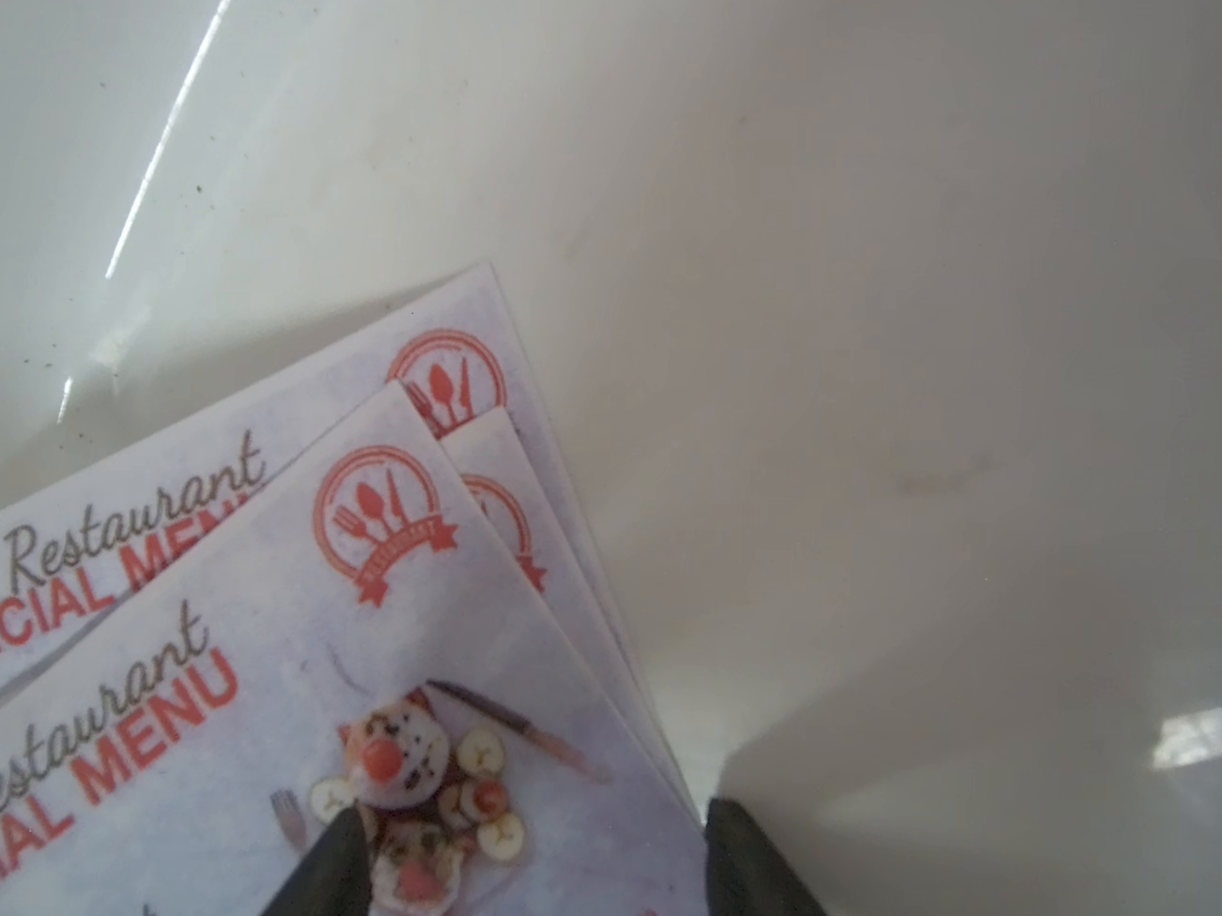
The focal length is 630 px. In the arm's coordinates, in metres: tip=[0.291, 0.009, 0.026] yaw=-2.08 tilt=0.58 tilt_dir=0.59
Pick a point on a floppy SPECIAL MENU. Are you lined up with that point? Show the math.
Floppy SPECIAL MENU: pixel (346, 662)
Spot straight below the gripper: (548, 843)
Gap right in the picture ≈ -0.032 m
Gap up in the picture ≈ 0.023 m
Picture right, in the arm's axes = (cos(yaw), sin(yaw)) = (cos(-2.08), sin(-2.08)) = (-0.487, -0.873)
Picture up, in the arm's axes = (-sin(yaw), cos(yaw)) = (0.873, -0.487)
Move = gap right × picture right + gap up × picture up = -0.032 × (-0.487, -0.873) + 0.023 × (0.873, -0.487) = (0.036, 0.017) m
Goal = tip + move = (0.291, 0.009) + (0.036, 0.017) = (0.327, 0.026) m
Distance to move = √(0.036² + 0.017²) = 0.040 m
Lined up (within 0.02 m)? 0.040 ≥ 0.02, so no
